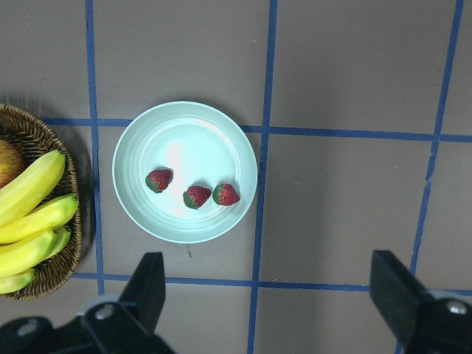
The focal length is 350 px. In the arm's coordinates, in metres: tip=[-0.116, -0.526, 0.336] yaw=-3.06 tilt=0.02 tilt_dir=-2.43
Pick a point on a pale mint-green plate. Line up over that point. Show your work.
Pale mint-green plate: pixel (187, 138)
Spot straight below the gripper: (252, 159)
Gap right in the image ~ -0.089 m
Gap up in the image ~ 0.029 m
Image right, in the arm's axes = (cos(yaw), sin(yaw)) = (cos(-3.06), sin(-3.06)) = (-0.997, -0.082)
Image up, in the arm's axes = (-sin(yaw), cos(yaw)) = (0.082, -0.997)
Move = gap right * image right + gap up * image up = -0.089 * (-0.997, -0.082) + 0.029 * (0.082, -0.997) = (0.091, -0.022) m
Target = tip + move = (-0.116, -0.526) + (0.091, -0.022) = (-0.025, -0.548) m
Length of the move = sqrt(0.091**2 + (-0.022)**2) = 0.094 m
Already lined up (within 0.02 m)? 0.094 >= 0.02, so no
